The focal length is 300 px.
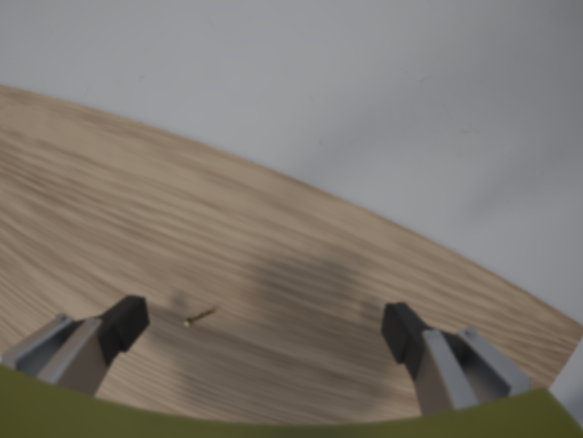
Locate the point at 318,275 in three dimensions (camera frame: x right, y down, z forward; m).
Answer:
(0.015, 0.031, 0.161)

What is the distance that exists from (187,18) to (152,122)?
0.212 ft

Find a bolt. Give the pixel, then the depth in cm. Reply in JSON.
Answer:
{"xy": [198, 317], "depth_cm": 16.2}

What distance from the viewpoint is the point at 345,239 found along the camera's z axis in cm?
15.7

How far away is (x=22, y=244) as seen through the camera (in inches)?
6.25

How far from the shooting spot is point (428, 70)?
14.2 cm

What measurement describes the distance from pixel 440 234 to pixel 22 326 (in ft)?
1.077

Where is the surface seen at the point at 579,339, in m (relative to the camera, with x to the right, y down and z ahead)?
(0.275, 0.104, 0.172)

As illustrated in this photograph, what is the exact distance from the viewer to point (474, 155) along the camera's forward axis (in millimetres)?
149

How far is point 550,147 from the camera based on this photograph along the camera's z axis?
0.147 metres

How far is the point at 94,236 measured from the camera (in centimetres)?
15.7

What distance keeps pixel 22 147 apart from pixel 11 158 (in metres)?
0.016

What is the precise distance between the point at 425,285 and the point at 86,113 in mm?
229

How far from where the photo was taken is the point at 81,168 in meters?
0.150

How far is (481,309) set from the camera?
16.5cm
